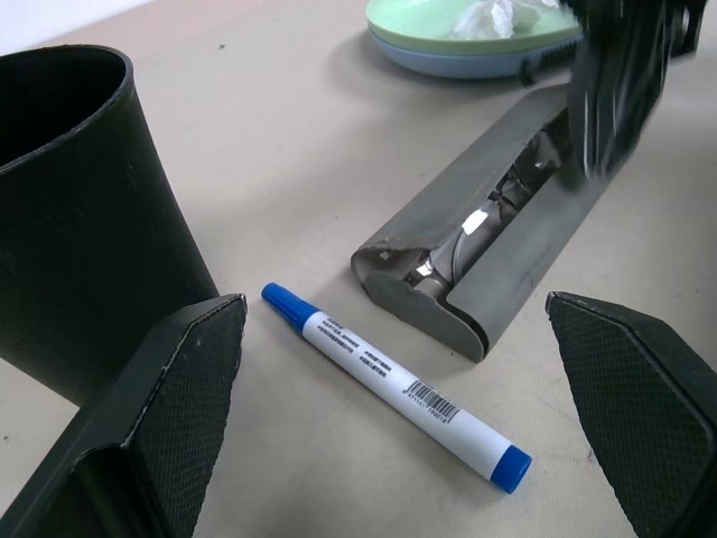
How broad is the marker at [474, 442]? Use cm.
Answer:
1.3 centimetres
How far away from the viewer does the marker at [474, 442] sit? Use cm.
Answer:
13.8 centimetres
